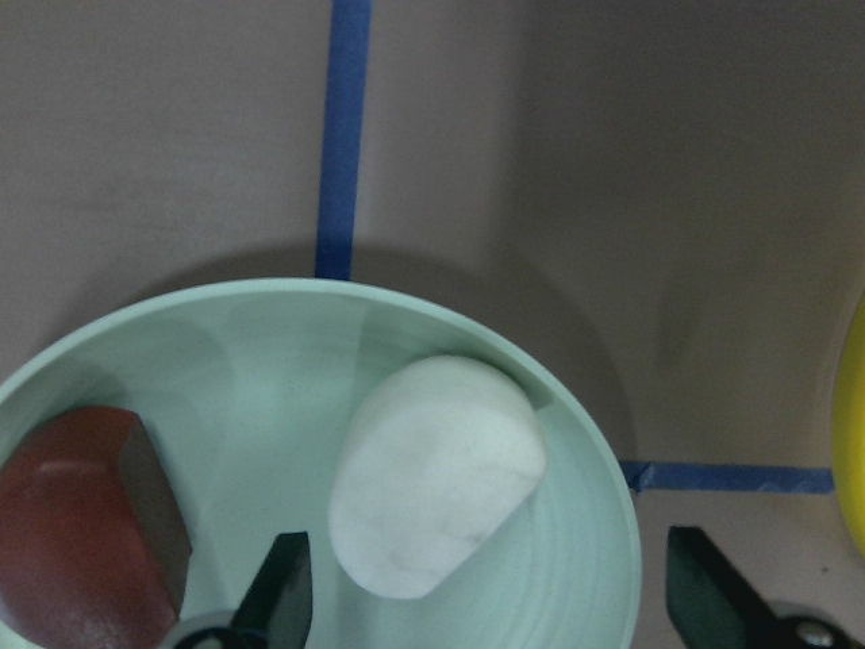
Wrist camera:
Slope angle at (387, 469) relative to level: 19 deg
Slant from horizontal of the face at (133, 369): 35 deg
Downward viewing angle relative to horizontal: 73 deg
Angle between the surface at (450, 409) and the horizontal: 48 deg
